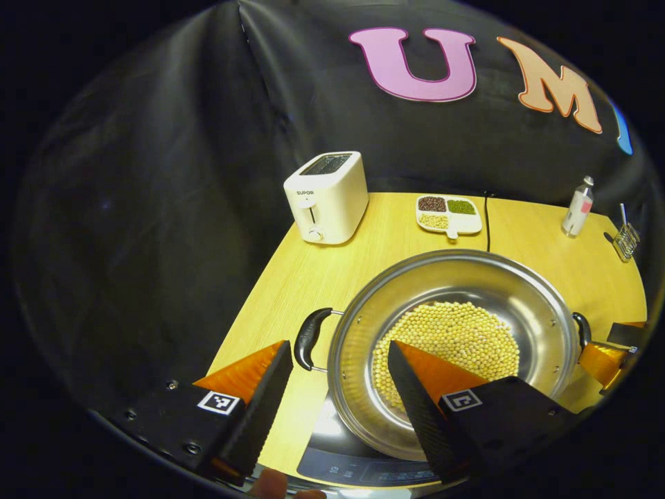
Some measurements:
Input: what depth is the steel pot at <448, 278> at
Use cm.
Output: 24.4
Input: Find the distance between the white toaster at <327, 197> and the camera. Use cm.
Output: 37.7
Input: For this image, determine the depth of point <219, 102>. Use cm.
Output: 32.5
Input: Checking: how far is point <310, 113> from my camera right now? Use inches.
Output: 19.8
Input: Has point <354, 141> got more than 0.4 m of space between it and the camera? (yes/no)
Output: yes
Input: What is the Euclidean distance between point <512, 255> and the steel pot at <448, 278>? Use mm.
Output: 254
